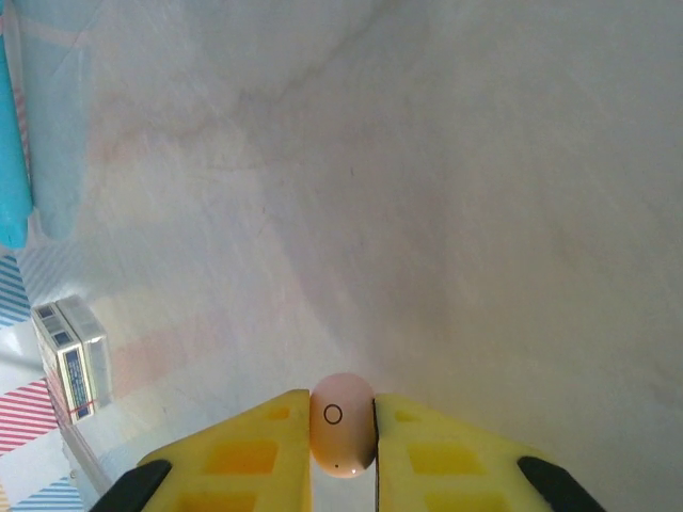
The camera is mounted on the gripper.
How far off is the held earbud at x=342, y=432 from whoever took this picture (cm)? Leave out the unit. 8.3
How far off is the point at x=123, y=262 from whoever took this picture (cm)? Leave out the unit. 20.6
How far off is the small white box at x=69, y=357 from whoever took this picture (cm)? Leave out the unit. 31.9
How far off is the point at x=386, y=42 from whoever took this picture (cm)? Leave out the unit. 7.6
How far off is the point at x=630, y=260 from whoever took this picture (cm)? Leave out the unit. 5.9
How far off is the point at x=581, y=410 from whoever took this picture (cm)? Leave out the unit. 7.0
